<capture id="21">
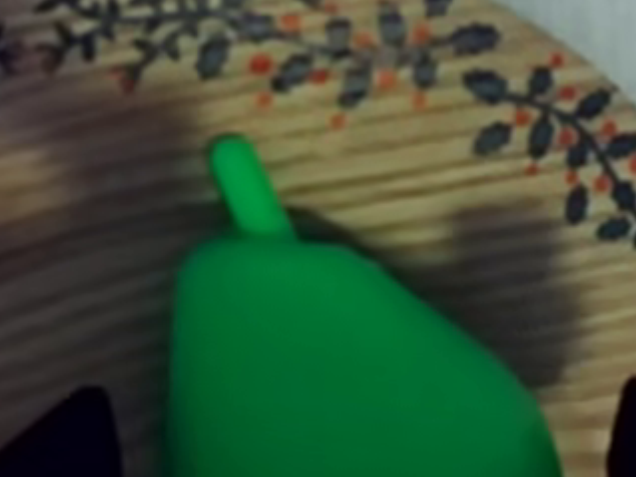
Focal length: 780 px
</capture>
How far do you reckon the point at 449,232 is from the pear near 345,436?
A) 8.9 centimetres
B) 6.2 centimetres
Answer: B)
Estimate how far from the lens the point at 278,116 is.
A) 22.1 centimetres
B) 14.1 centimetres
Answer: B)
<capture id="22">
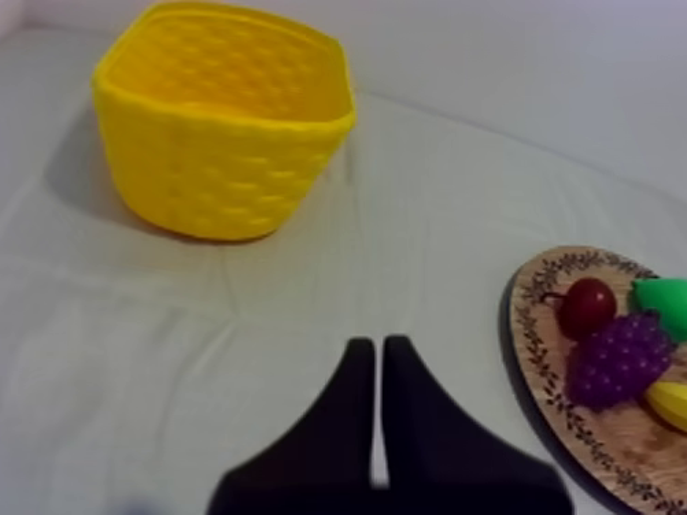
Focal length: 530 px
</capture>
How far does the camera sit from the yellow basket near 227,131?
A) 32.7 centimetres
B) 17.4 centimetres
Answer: A)
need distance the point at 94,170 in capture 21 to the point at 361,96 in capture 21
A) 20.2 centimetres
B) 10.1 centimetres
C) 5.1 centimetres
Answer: C)
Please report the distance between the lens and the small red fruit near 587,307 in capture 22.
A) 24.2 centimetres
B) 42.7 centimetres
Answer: B)
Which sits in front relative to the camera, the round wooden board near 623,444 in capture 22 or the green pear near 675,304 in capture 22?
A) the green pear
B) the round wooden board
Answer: B)
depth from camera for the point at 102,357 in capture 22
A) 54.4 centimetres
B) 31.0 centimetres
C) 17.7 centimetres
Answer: B)
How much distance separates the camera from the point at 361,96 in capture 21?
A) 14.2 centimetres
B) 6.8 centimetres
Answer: A)
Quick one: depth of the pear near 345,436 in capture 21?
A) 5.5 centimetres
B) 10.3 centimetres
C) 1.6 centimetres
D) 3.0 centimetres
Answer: B)
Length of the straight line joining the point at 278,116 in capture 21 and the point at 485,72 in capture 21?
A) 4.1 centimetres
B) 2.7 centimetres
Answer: A)
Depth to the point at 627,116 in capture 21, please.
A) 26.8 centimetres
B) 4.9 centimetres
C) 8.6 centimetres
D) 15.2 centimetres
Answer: D)
